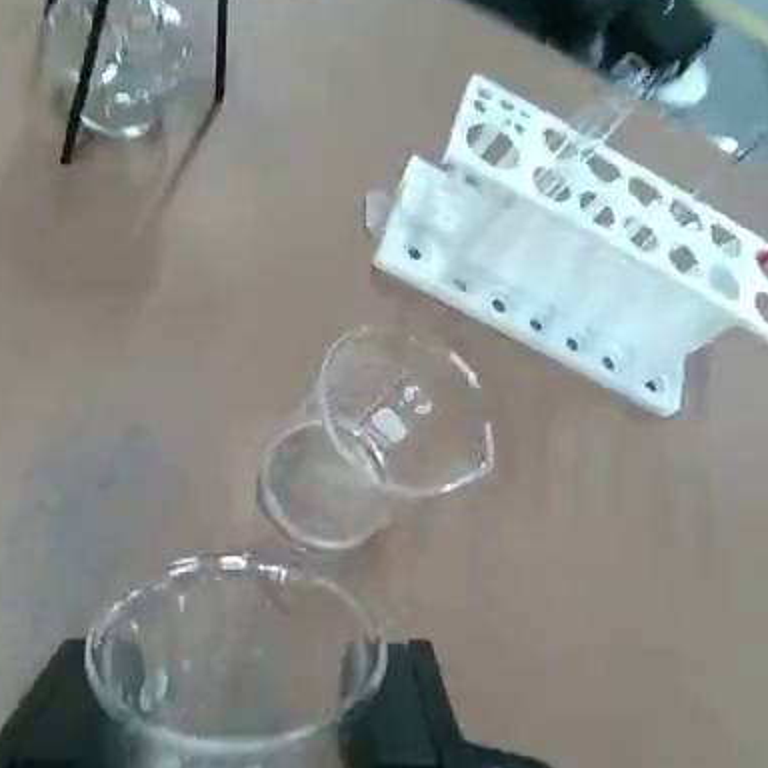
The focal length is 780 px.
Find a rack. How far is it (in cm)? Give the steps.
Location: (583, 271)
Opposite edges: (411, 161), (719, 335)
Size in pixels = √((719 − 411)² + (335 − 161)²) = 354 px
Actual size ≈ 21.9 cm
Depth = focal length × actual size ÷ size in pixels = 780 × 21.9 ÷ 354 = 48.3 cm
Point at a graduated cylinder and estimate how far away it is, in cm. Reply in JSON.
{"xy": [379, 445], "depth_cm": 41.5}
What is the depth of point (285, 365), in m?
0.42
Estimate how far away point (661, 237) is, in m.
0.41
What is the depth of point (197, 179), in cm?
45.4
